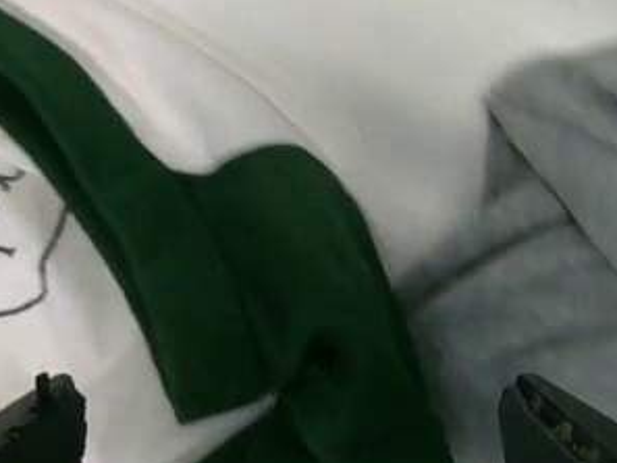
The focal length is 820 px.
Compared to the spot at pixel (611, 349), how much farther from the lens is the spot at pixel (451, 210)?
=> 3.7 cm.
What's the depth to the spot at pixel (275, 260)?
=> 23.1 cm.
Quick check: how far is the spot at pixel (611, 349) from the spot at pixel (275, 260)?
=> 9.4 cm.
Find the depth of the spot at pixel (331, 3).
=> 25.7 cm.
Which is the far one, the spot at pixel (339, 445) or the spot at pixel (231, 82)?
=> The spot at pixel (231, 82).
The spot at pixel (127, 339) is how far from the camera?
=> 25.6 cm.
